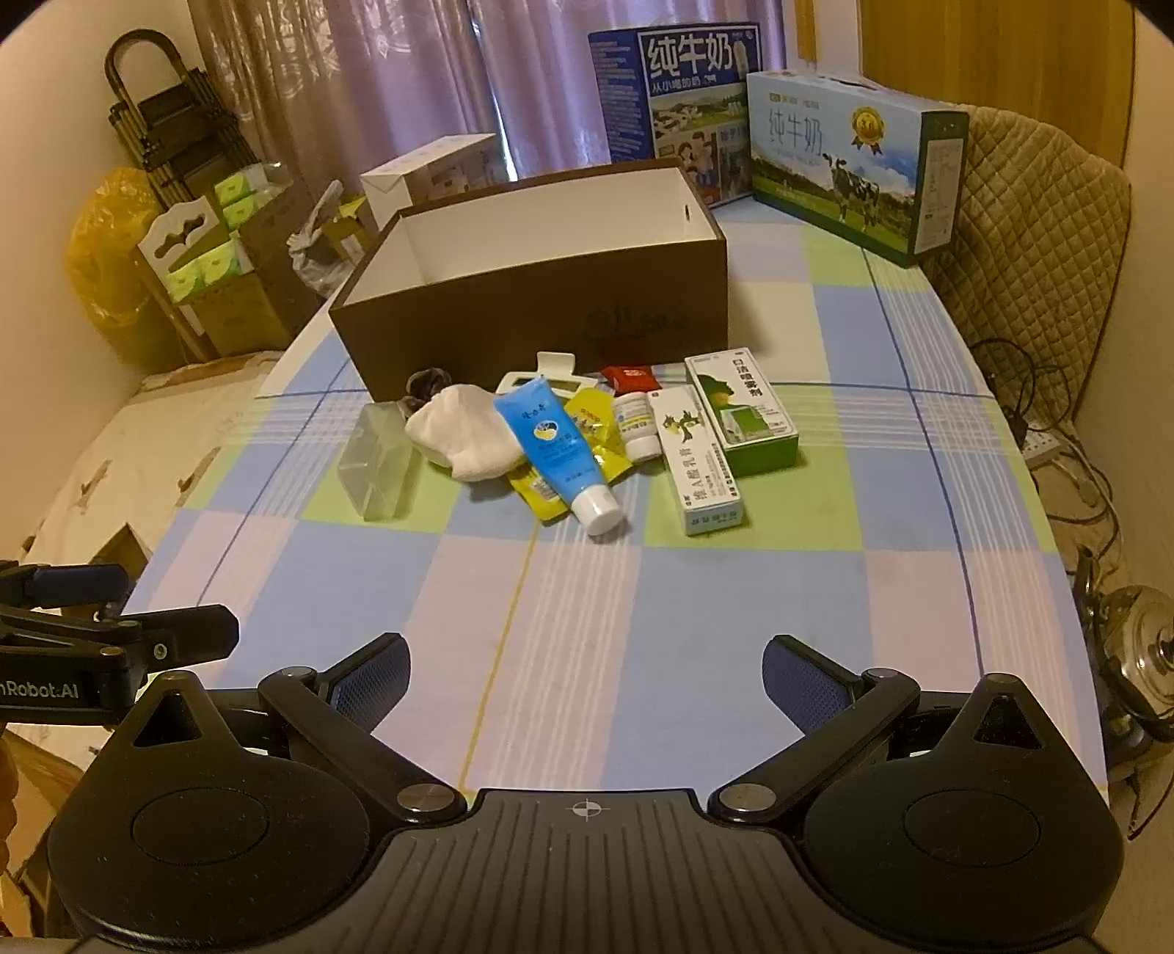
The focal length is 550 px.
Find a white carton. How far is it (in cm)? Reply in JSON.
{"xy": [706, 494], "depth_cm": 35.3}
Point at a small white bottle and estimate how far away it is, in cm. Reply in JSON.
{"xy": [633, 412], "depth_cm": 39.5}
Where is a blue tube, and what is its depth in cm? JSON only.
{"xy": [544, 428], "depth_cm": 41.3}
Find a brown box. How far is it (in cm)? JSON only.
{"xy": [605, 263], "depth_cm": 40.5}
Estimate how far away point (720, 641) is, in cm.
31.6
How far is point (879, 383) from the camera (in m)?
0.434
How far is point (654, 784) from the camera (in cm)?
26.9
